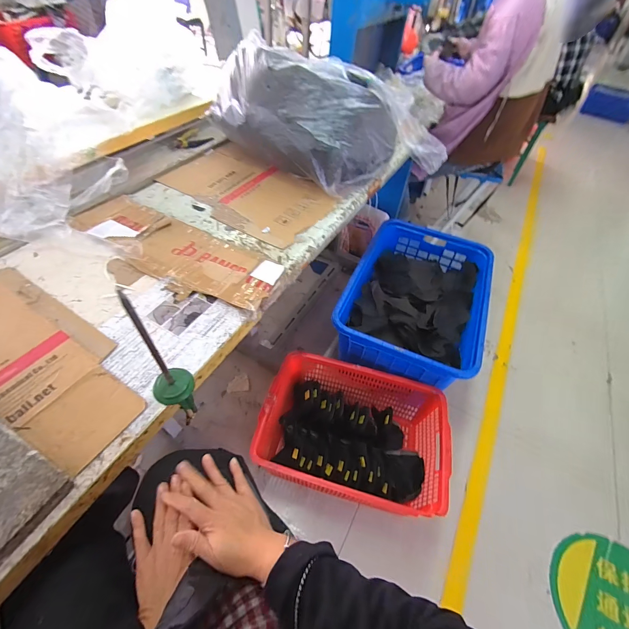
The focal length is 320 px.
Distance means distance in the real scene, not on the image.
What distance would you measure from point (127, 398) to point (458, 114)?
1.639 metres

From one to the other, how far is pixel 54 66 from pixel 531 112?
1.847m

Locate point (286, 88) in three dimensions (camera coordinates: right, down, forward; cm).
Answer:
(-7.3, -58.5, 82.7)

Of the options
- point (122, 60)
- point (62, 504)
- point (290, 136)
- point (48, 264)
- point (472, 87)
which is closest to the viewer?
point (62, 504)

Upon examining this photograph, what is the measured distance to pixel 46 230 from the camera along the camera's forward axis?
2.401 feet

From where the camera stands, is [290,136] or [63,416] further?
[290,136]

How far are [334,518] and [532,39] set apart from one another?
1805 mm

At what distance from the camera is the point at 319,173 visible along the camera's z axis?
89.4 centimetres

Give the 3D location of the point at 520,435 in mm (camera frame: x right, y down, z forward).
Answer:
(811, 475, 1257)

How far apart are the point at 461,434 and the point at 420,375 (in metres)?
0.391

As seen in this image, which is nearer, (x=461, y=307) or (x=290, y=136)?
(x=290, y=136)

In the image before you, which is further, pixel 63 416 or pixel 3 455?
pixel 63 416

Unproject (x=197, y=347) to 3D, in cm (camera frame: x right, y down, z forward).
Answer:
(-21.1, 6.0, 57.9)

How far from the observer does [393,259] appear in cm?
152.5

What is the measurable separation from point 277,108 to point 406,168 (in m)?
0.953

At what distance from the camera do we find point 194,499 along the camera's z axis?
45.5 cm

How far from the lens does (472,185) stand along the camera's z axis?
184.2 cm

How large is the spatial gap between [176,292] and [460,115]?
1441mm

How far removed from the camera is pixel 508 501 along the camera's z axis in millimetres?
1107

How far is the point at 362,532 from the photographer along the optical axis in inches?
40.48

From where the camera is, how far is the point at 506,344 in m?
1.542

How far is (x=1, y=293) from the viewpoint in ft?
2.045

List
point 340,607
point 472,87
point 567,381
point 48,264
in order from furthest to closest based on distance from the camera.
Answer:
1. point 567,381
2. point 472,87
3. point 48,264
4. point 340,607
